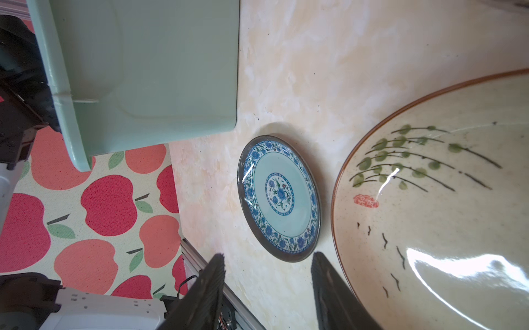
From the camera's view, is the cream plate at pixel (x=429, y=213) positioned to the right of the gripper? True or false?
true
Seen in the photo, is the teal plate at pixel (x=281, y=197) positioned left or right of the cream plate at pixel (x=429, y=213)?
left
gripper goes 0.071 meters forward, fingertips short of the teal plate at pixel (x=281, y=197)? True or false?
true
The teal plate at pixel (x=281, y=197) doesn't move, so does the cream plate at pixel (x=429, y=213) have to travel farther from the camera or closer to the camera to get to it?
farther
